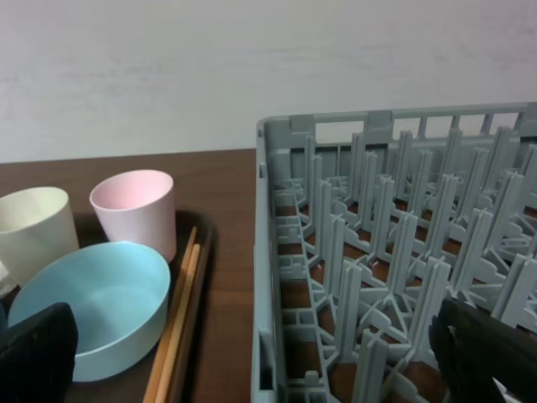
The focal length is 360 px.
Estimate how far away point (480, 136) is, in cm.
43.4
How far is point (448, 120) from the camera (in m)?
0.479
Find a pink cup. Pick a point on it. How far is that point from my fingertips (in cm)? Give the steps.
Where the fingertips would meet: at (247, 333), depth ≈ 9.5 cm
Pink cup: at (133, 196), depth ≈ 37.6 cm
Forward = object depth - fingertip depth = 37.6 - 9.5 = 28.1 cm
Right of the fingertips ≈ -11.9 cm
Down from the fingertips ≈ -3.9 cm
Straight-line distance = √(forward² + right² + down²) = √(28.1² + (-11.9)² + (-3.9)²) = 30.8 cm
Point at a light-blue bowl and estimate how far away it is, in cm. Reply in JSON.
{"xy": [109, 279], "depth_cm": 33.6}
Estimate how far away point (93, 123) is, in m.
0.613
